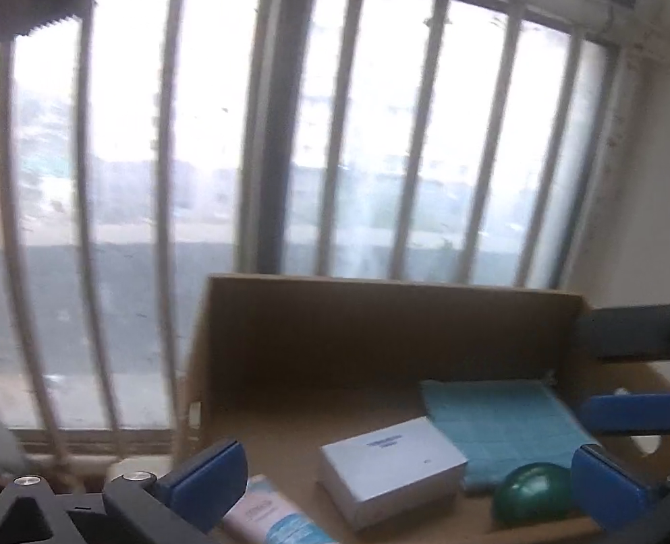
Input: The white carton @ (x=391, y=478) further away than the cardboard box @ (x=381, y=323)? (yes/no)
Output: No.
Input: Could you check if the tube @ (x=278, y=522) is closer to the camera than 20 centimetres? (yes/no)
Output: No.
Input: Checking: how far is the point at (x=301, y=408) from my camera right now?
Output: 43.7 centimetres.
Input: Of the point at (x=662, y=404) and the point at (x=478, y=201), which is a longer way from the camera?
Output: The point at (x=478, y=201).
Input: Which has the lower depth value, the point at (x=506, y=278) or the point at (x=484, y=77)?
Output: The point at (x=484, y=77).
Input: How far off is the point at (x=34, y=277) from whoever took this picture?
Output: 66.8 centimetres.
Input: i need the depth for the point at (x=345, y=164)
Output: 70.6 centimetres.
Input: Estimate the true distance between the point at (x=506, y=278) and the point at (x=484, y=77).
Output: 34.5 centimetres.
